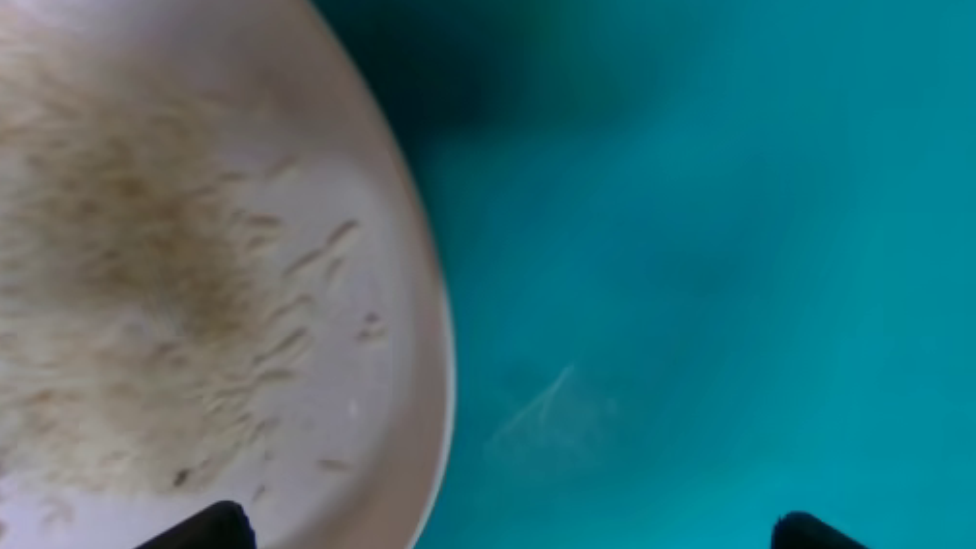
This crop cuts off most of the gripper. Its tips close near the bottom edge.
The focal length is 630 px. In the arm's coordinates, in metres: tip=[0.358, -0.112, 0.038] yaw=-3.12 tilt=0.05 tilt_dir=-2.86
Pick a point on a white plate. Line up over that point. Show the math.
White plate: at (213, 20)
Spot straight below the gripper: (500, 392)
Offset right in the picture ~ -0.044 m
Offset up in the picture ~ 0.071 m
Picture right, in the arm's axes = (cos(yaw), sin(yaw)) = (cos(-3.12), sin(-3.12)) = (-1.000, -0.022)
Picture up, in the arm's axes = (-sin(yaw), cos(yaw)) = (0.022, -1.000)
Move = offset right * picture right + offset up * picture up = -0.044 * (-1.000, -0.022) + 0.071 * (0.022, -1.000) = (0.046, -0.070) m
Goal = tip + move = (0.358, -0.112) + (0.046, -0.070) = (0.404, -0.182) m
Length of the move = sqrt(0.046**2 + (-0.070)**2) = 0.084 m
Lined up to begin with (within 0.02 m)? 0.084 >= 0.02, so no
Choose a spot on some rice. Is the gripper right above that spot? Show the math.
Rice: at (101, 321)
Spot straight below the gripper: (500, 392)
Offset right in the picture ~ -0.073 m
Offset up in the picture ~ 0.022 m
Picture right, in the arm's axes = (cos(yaw), sin(yaw)) = (cos(-3.12), sin(-3.12)) = (-1.000, -0.022)
Picture up, in the arm's axes = (-sin(yaw), cos(yaw)) = (0.022, -1.000)
Move = offset right * picture right + offset up * picture up = -0.073 * (-1.000, -0.022) + 0.022 * (0.022, -1.000) = (0.073, -0.020) m
Goal = tip + move = (0.358, -0.112) + (0.073, -0.020) = (0.431, -0.132) m
Length of the move = sqrt(0.073**2 + (-0.020)**2) = 0.076 m
Lined up (within 0.02 m)? 0.076 >= 0.02, so no
